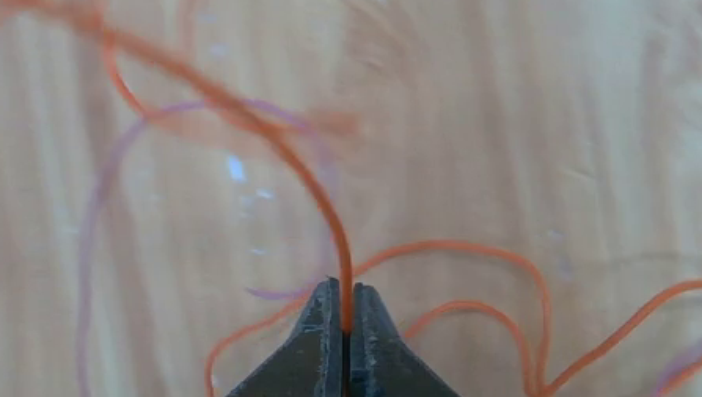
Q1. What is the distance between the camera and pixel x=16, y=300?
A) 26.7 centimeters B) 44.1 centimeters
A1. A

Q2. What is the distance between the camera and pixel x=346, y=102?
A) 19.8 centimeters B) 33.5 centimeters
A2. A

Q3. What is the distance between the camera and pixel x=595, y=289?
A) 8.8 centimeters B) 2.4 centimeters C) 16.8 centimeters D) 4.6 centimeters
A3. C

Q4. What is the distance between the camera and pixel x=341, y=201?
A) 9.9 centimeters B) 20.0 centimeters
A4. B

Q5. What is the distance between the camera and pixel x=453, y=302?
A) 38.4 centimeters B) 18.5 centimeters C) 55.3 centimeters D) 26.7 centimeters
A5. B

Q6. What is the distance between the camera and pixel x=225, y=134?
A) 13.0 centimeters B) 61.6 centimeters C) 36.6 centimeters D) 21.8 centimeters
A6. D

